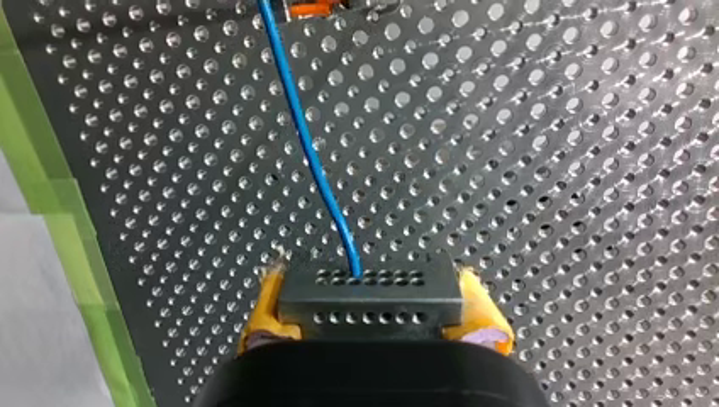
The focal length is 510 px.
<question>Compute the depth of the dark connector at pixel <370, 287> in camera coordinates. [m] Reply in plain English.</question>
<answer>The dark connector at pixel <370, 287> lies at roughly 0.119 m from the camera.</answer>
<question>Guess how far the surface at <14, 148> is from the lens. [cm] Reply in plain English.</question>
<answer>The range from the camera to the surface at <14, 148> is 38.2 cm.</answer>
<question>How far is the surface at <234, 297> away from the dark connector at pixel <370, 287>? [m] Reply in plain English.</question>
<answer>The 3D distance between the surface at <234, 297> and the dark connector at pixel <370, 287> comes to 0.307 m.</answer>
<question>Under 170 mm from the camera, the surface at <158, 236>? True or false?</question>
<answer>false</answer>
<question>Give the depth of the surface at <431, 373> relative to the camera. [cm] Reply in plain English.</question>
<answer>The range from the camera to the surface at <431, 373> is 7.7 cm.</answer>
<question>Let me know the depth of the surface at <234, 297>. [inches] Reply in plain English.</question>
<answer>The z-distance from the camera to the surface at <234, 297> is 15.9 in.</answer>
